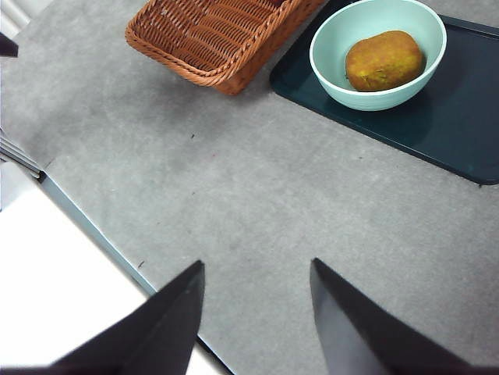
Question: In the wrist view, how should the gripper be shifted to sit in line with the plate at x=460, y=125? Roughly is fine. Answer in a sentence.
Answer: The sideways and vertical offset from the gripper's axis to the plate is 189mm right and 6mm up.

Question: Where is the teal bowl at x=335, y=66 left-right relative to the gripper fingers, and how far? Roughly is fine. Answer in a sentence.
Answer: Relative to the jaws, the side-to-side position of the teal bowl is 85mm right.

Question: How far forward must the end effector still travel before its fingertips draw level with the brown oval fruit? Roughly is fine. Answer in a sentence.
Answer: Ignoring sideways offset, the brown oval fruit is ahead of the fingertips along the gripper's axis by 246mm.

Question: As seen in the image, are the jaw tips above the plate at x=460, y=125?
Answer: No.

